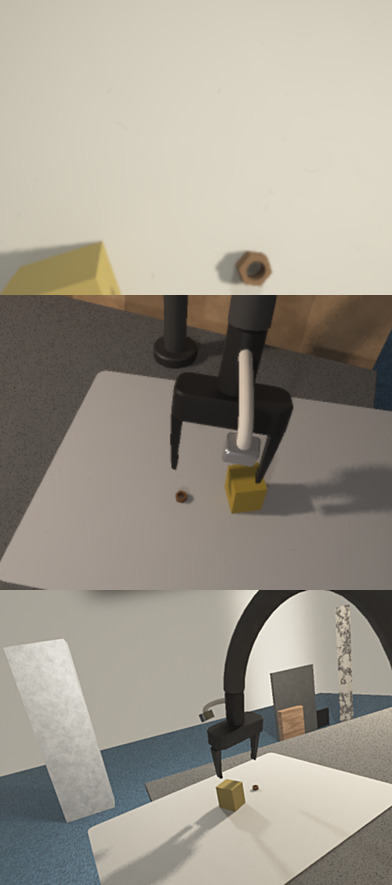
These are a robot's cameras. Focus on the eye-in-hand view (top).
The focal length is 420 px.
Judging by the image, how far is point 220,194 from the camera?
208 mm

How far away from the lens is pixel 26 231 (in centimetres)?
19.2

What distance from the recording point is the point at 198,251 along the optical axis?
207 mm

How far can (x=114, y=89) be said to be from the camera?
0.20 meters

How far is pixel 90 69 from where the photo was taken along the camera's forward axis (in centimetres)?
19.6

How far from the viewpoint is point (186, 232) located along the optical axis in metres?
0.21

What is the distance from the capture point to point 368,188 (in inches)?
8.78
